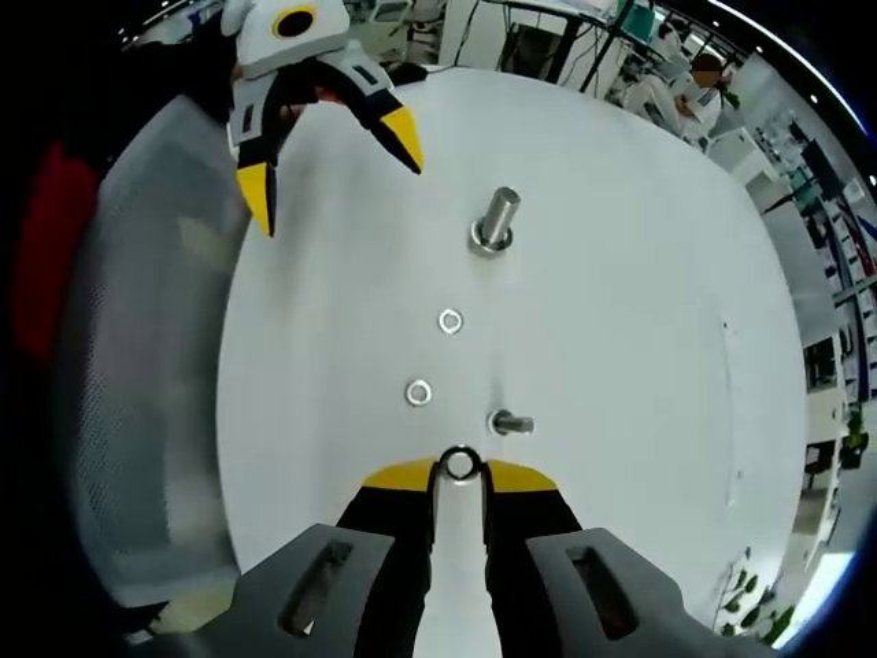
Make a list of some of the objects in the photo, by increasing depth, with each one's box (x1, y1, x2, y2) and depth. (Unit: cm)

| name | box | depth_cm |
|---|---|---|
| large silver metal bolt | [488, 410, 534, 436] | 19.0 |
| large silver metal bolt | [470, 186, 521, 256] | 22.0 |

